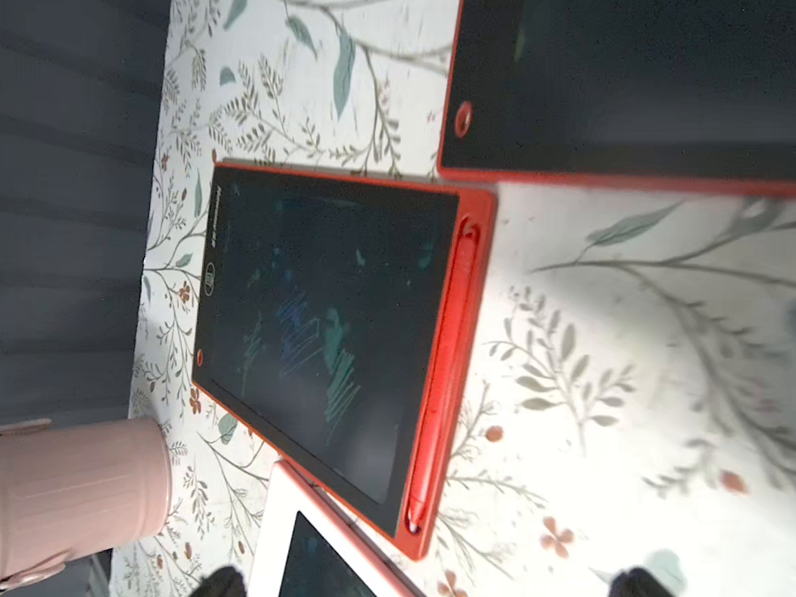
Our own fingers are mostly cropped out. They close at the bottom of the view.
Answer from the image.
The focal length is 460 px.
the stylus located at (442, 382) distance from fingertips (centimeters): 9.3
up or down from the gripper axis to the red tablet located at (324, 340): down
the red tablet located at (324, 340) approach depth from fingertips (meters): 0.143
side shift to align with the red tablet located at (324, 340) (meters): left: 0.057
